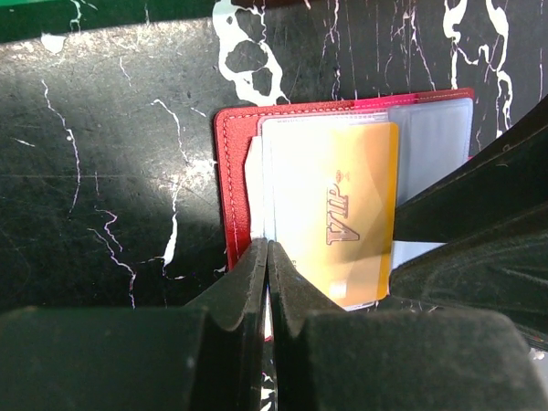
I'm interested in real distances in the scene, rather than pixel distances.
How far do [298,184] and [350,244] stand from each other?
3.9 cm

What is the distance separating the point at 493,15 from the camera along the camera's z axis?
207 millimetres

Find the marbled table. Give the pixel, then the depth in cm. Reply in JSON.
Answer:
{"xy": [95, 167], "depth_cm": 11.3}

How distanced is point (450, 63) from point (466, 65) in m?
0.015

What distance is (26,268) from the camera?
0.355 ft

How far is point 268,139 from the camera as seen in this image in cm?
13.8

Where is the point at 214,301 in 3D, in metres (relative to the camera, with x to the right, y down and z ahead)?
(-0.014, 0.022, 0.082)

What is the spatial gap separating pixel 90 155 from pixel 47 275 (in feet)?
0.133

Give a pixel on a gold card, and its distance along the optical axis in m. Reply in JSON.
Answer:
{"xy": [351, 211], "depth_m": 0.158}

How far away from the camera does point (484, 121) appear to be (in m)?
0.227

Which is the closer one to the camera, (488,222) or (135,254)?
(135,254)

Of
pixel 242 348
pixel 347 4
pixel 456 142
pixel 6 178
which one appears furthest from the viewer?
pixel 456 142

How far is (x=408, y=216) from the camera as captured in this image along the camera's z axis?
159 millimetres

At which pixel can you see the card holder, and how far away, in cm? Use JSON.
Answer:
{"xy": [230, 167], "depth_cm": 13.6}

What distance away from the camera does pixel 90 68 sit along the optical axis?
0.106 meters

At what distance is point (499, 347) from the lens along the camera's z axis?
32mm

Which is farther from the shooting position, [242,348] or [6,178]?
[6,178]

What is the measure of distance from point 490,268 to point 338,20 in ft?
0.372

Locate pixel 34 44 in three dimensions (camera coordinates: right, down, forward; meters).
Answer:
(-0.066, -0.045, 0.097)

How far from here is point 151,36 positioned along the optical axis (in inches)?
4.44
